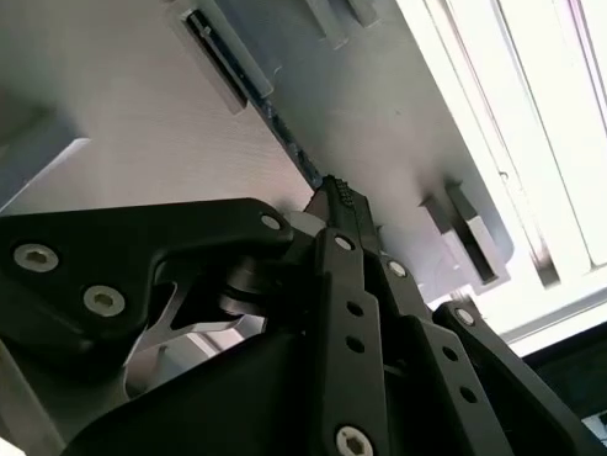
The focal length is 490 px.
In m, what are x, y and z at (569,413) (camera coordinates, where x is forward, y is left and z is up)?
(0.097, -0.054, -0.038)

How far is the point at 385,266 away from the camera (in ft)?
0.415

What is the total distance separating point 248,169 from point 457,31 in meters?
0.088

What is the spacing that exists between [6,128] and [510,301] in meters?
0.224

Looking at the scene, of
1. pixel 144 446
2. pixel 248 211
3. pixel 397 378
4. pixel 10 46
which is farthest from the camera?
pixel 10 46

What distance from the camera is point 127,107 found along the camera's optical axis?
172 millimetres

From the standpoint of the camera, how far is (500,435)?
7.8 centimetres

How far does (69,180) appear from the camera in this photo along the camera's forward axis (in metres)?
0.184

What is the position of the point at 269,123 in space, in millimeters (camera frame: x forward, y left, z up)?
(150, 10, 32)

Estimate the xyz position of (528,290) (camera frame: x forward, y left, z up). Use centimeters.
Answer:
(22.8, -10.6, -2.9)

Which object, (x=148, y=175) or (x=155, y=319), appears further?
(x=148, y=175)

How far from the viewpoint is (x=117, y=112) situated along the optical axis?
0.565ft

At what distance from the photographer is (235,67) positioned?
0.143m

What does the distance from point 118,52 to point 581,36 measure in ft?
0.520

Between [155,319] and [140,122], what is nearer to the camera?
[155,319]

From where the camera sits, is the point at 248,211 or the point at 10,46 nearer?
the point at 248,211

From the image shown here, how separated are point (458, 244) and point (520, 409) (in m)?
0.084

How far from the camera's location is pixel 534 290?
0.228 m

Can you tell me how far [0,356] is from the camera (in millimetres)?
75

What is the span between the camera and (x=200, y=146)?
17.9 centimetres

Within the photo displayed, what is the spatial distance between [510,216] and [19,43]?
0.196 metres

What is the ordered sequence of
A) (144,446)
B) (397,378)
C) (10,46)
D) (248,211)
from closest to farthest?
(144,446) → (397,378) → (248,211) → (10,46)
